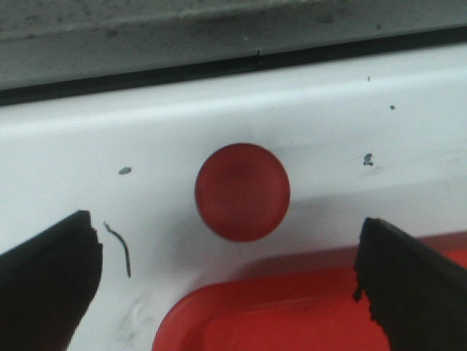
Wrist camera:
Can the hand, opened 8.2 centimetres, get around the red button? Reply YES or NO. YES
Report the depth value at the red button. Close to 14.2 centimetres.
